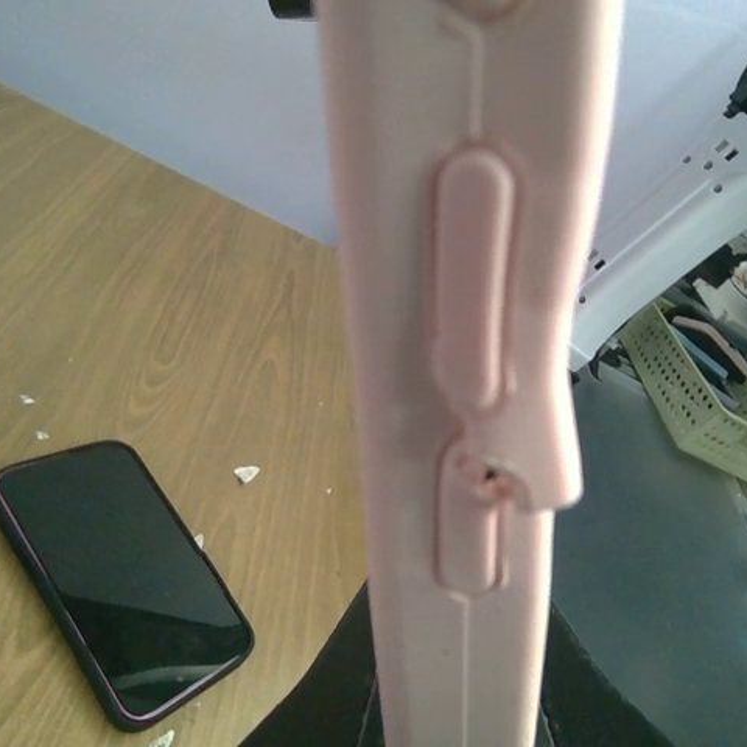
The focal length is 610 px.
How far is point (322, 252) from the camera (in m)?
0.654
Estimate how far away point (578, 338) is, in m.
0.430
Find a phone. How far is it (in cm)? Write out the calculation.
Position in the image: (151, 623)
Endpoints: (49, 454), (194, 696)
Size in the image = sqrt((194 - 49)^2 + (696 - 454)^2) = 282 px
Real size ≈ 15.1 cm
Distance from the camera = focal length * real size / size in the image = 610 * 15.1 / 282 = 32.7 cm
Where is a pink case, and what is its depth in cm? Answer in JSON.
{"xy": [470, 108], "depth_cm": 4.0}
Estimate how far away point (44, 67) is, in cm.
58.6
